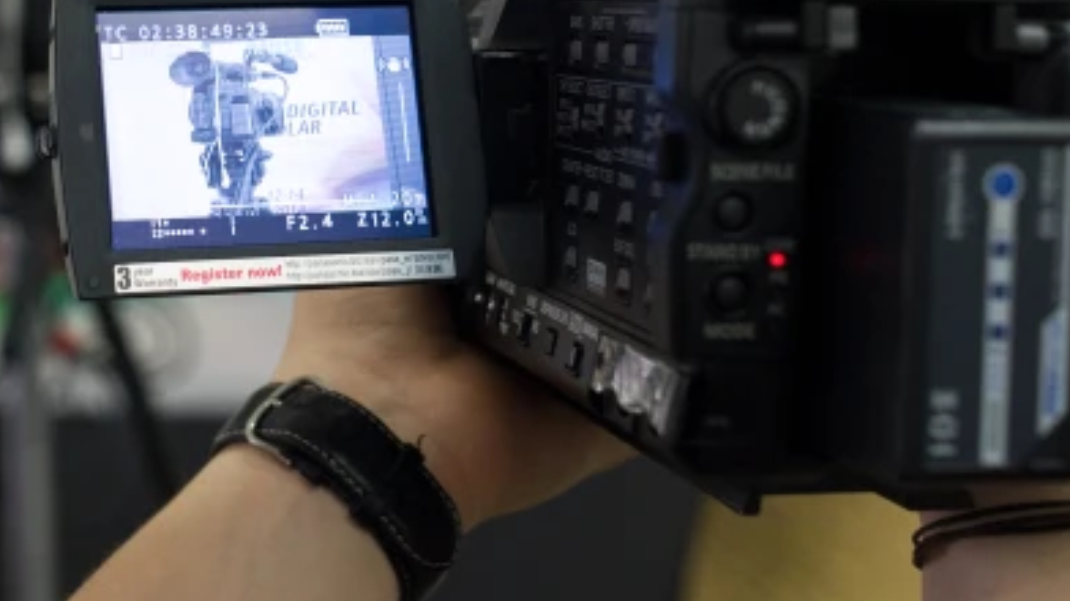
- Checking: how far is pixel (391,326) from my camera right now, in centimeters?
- 54 cm
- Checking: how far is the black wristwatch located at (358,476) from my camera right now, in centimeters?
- 50 cm
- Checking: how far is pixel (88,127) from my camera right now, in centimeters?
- 43 cm
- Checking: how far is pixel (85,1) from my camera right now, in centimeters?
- 43 cm
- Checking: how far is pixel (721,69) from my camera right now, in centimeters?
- 38 cm
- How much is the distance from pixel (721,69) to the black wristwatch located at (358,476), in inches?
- 7 in
